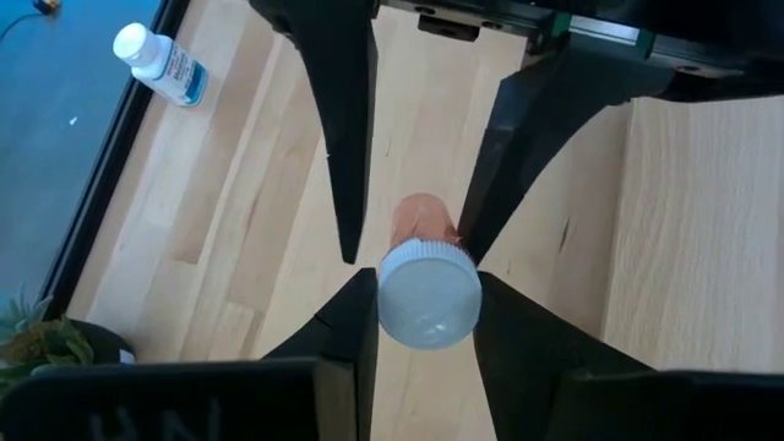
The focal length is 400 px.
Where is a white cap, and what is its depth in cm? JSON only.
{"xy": [429, 279], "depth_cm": 9.6}
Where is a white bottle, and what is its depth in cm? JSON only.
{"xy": [164, 67], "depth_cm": 40.6}
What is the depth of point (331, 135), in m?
0.114
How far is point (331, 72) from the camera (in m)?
0.106
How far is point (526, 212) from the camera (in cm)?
32.7
